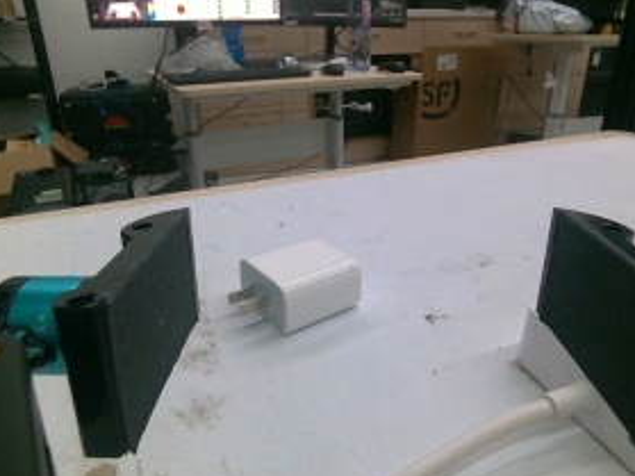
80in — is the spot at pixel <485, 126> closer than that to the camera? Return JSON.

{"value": false}

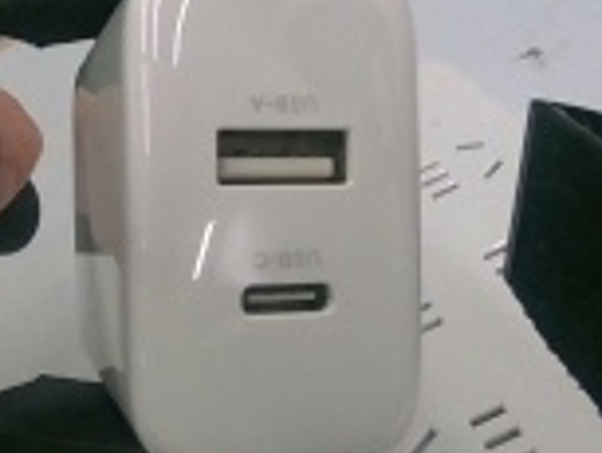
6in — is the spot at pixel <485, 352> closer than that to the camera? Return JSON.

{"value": false}

